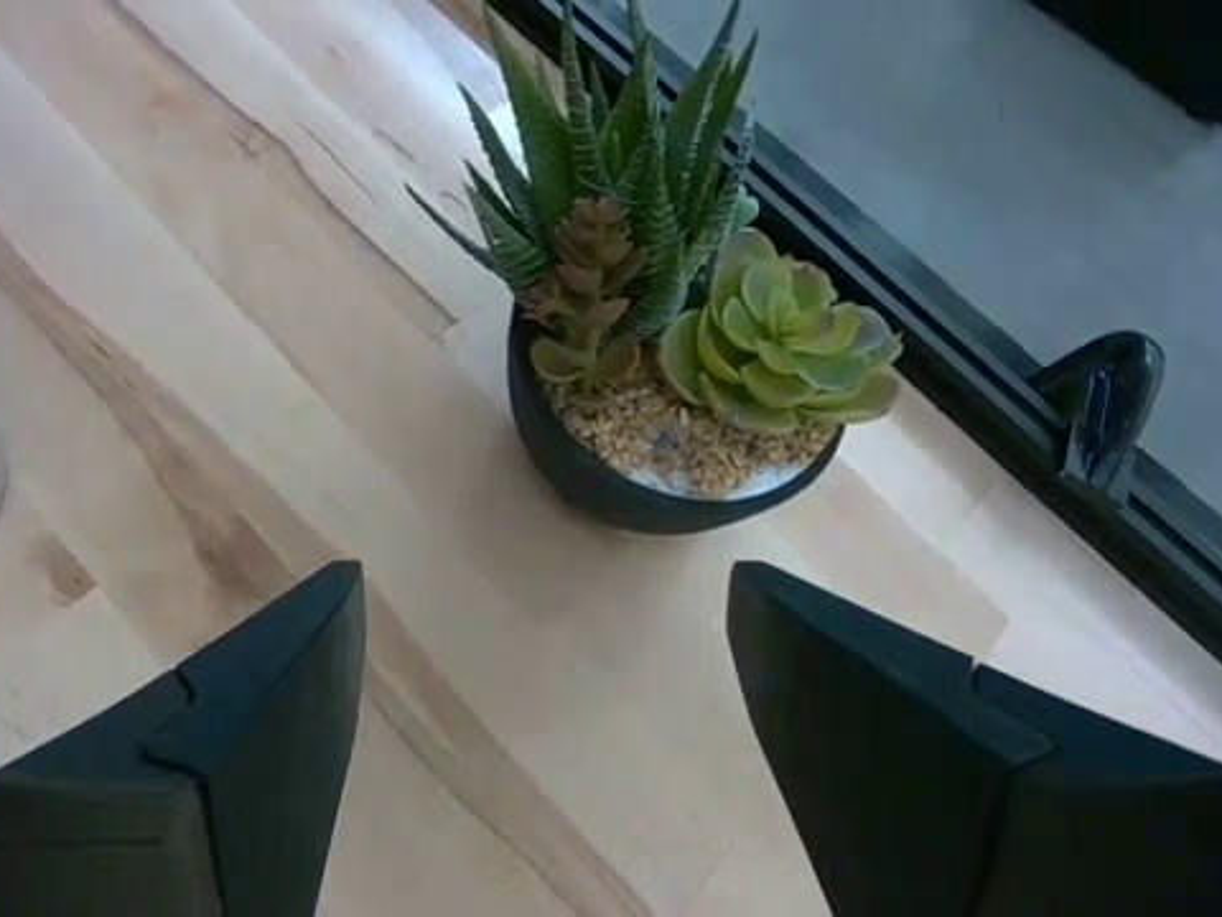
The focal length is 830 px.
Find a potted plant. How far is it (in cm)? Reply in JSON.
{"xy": [693, 360], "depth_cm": 22.3}
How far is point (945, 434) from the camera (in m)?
0.320
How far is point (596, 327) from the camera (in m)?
0.207
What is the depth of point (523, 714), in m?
0.244
